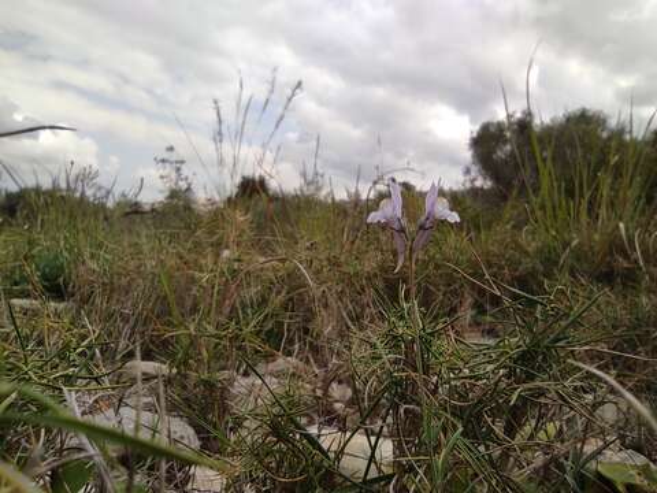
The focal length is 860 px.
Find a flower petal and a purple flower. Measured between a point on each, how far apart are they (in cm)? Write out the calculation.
Flower petal: at (400, 248), depth: about 24.1 cm
Purple flower: at (392, 219), depth: about 23.7 cm
Offset across the image: about 0.8 cm
Depth offset = 24.1 - 23.7 = 0.4 cm
Distance = sqrt(offset across the image^2 + depth offset^2) = sqrt(0.8^2 + 0.4^2) = 0.9 cm
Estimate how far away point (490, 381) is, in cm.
23.6
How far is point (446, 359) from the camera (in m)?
0.238
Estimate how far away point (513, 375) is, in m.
0.239
